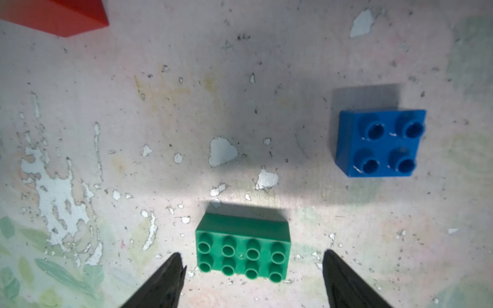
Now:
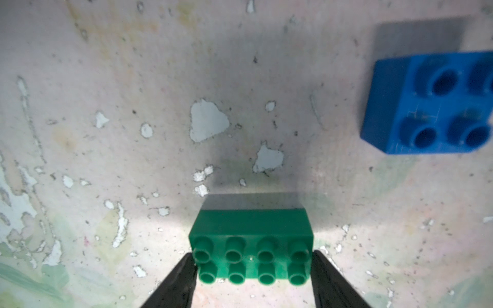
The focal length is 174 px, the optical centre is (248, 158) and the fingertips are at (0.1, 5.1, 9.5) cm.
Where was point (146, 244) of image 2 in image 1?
[169, 247]
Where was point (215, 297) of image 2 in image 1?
[224, 299]
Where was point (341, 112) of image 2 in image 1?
[319, 145]
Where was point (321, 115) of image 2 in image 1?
[304, 148]
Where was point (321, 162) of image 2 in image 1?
[307, 182]
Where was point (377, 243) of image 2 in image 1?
[360, 250]
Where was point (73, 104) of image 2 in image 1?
[128, 140]
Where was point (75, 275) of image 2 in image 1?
[109, 274]
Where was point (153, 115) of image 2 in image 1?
[183, 148]
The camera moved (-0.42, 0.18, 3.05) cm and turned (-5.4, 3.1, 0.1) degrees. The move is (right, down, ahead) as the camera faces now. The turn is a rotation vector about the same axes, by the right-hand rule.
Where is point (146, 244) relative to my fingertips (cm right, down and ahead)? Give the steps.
Same point in image 1: (169, 247)
Lens distortion: small
Corrected for the turn = (169, 247) rotated by (5.4, -3.1, -0.1) degrees = (161, 229)
Disparity in x = 161 − 146 = 15 px
Pixels from centre = 161 − 248 = -87 px
Depth = (focal length × move right − pixels from centre × move ahead) ÷ disparity = (174 × (-0.42) − (-87) × 3.05) ÷ 15 = (-73.08 − (-265.35)) ÷ 15 = 192.27 ÷ 15 = 12.8 cm
Right of the camera ≈ -7.6 cm
Down from the camera ≈ 5.9 cm
Offset = (right, down, depth) − fingertips = (-7.6, 5.9, 12.8) − (0.1, 5.1, 9.5) = (-7.7, 0.8, 3.3) cm
Would closing now pinch that exact spot? no
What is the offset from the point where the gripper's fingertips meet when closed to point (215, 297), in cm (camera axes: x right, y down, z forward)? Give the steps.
Same point in image 1: (224, 299)
Lens distortion: small
Corrected for the turn = (224, 299) rotated by (5.4, -3.1, -0.1) degrees = (216, 275)
Disparity in y = 275 − 297 = -22 px
Pixels from centre = 275 − 158 = 117 px
Depth = (focal length × move down − pixels from centre × move ahead) ÷ disparity = (174 × 0.18 − 117 × 3.05) ÷ (-22) = (31.32 − 356.85) ÷ (-22) = -325.53 ÷ (-22) = 14.8 cm
Right of the camera ≈ -2.9 cm
Down from the camera ≈ 11.1 cm
Offset = (right, down, depth) − fingertips = (-2.9, 11.1, 14.8) − (0.1, 5.1, 9.5) = (-3.0, 6.0, 5.3) cm
Would closing now pinch that exact spot? no
